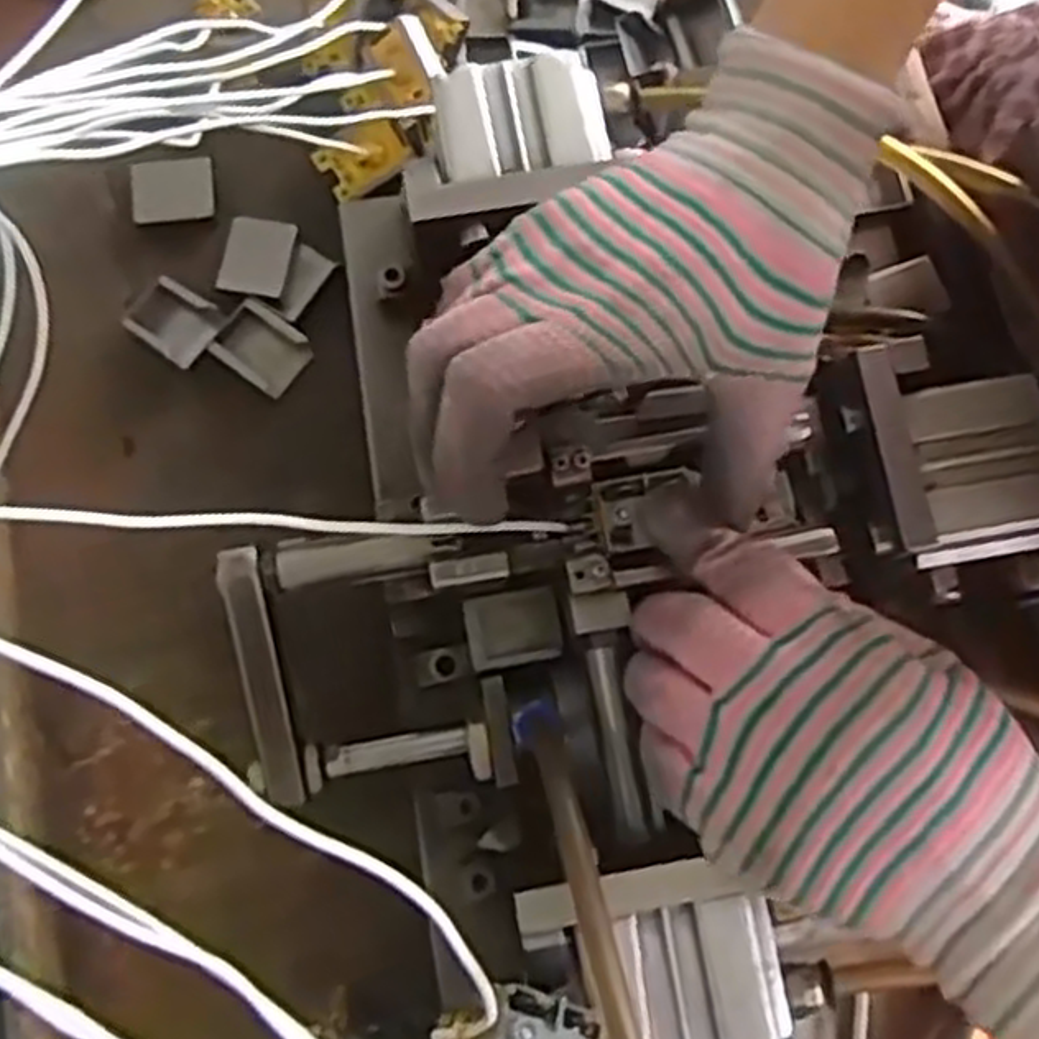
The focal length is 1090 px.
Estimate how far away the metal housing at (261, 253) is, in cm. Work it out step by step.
Endpoints: (266, 219), (248, 297)
True span ≈ 3.2 cm
Span in pixels = √((266 − 248)² + (297 − 219)²) = 80 px
Depth = focal length × true span ÷ span in pixels = 1090 × 3.2 ÷ 80 = 43.6 cm
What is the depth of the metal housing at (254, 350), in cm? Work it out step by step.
Endpoints: (227, 321), (299, 375)
True span ≈ 3.5 cm
Span in pixels = √((299 − 227)² + (375 − 321)²) = 90 px
Depth = focal length × true span ÷ span in pixels = 1090 × 3.5 ÷ 90 = 42.4 cm
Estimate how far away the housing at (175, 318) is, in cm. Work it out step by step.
Endpoints: (139, 294), (209, 346)
True span ≈ 3.4 cm
Span in pixels = √((209 − 139)² + (346 − 294)²) = 87 px
Depth = focal length × true span ÷ span in pixels = 1090 × 3.4 ÷ 87 = 42.6 cm
